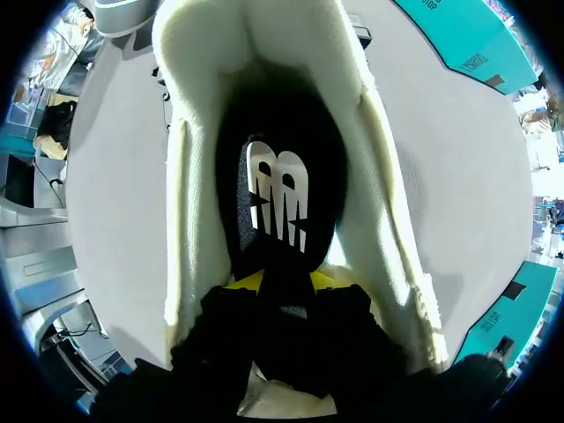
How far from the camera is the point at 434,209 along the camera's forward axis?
131 millimetres

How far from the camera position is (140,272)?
0.14 metres

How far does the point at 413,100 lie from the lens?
0.13 m

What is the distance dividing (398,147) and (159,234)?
0.22 m

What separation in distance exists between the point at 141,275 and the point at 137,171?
10.6cm

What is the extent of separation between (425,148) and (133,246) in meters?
0.30

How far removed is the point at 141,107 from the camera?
0.448ft

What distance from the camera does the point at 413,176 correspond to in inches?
5.19

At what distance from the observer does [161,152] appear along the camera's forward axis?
13.6 centimetres

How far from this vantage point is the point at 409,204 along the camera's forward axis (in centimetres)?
13.2

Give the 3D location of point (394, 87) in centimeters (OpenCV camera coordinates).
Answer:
(10.3, -10.9, 13.1)

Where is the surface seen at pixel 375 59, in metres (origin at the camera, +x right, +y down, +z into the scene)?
(0.090, -0.144, 0.130)

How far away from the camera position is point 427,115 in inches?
5.12

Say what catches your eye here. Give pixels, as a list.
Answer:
- black foam insole (278, 198)

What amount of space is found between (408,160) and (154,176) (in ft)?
0.73
